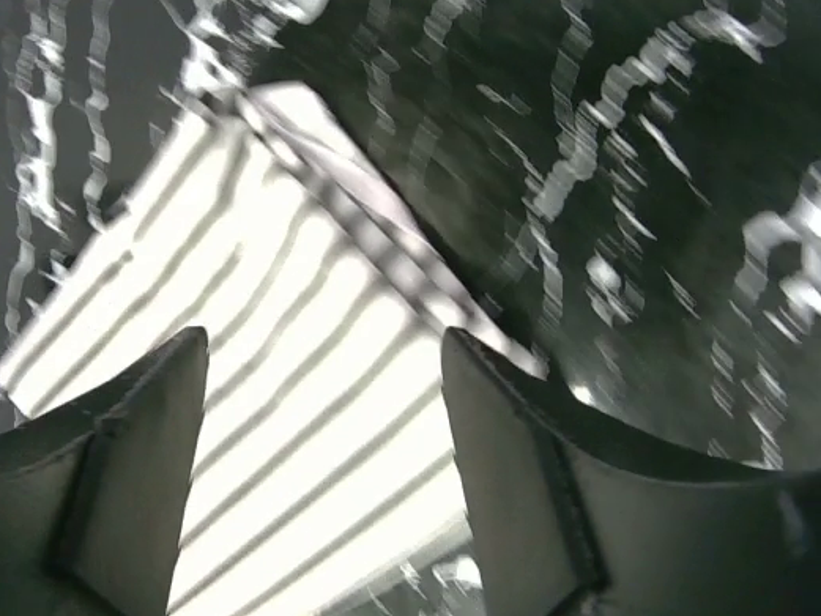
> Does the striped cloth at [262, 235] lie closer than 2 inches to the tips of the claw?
no
